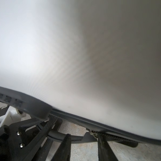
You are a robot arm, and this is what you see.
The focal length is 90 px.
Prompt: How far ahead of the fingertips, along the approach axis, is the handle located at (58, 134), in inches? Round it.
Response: 2in forward.

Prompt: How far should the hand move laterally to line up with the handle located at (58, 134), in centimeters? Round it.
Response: It comes to 4cm left.

